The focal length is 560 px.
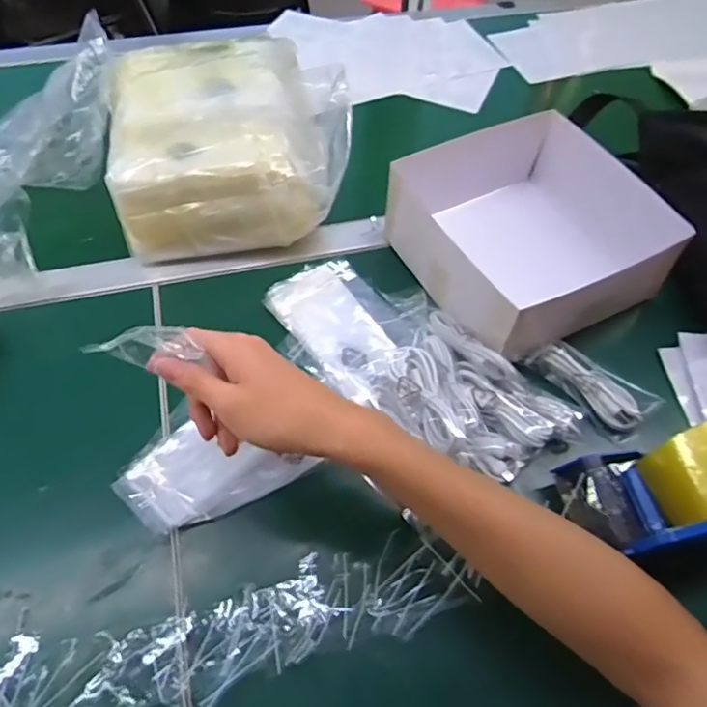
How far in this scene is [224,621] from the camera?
0.40 m

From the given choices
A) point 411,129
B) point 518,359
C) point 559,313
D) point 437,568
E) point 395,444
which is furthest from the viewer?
point 411,129

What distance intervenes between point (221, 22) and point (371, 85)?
2.367ft

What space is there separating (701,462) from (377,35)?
0.74 meters

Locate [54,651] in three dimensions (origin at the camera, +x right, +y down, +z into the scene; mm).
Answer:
(-207, 207, 390)

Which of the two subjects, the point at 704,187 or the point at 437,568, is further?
the point at 704,187

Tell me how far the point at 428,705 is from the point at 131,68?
0.64 m

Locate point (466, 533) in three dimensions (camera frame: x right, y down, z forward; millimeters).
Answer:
(71, 113, 353)

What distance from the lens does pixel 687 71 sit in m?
1.01

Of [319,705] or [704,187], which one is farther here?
[704,187]

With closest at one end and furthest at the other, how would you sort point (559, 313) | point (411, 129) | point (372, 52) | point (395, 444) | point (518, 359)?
1. point (395, 444)
2. point (518, 359)
3. point (559, 313)
4. point (372, 52)
5. point (411, 129)

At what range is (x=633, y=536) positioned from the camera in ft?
1.29

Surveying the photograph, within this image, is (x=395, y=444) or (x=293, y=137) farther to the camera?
(x=293, y=137)

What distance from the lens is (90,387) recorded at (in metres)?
0.55

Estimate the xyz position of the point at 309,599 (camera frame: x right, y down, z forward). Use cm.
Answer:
(-3.2, 17.8, 40.7)

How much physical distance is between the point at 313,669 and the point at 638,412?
33.1 centimetres

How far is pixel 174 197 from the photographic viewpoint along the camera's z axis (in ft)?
1.71

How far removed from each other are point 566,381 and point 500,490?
0.579ft

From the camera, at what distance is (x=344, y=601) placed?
40.8cm

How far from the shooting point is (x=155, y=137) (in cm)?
54.0

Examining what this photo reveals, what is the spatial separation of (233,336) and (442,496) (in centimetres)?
17.1

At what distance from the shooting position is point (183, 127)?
0.54 metres

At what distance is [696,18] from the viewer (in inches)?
37.11
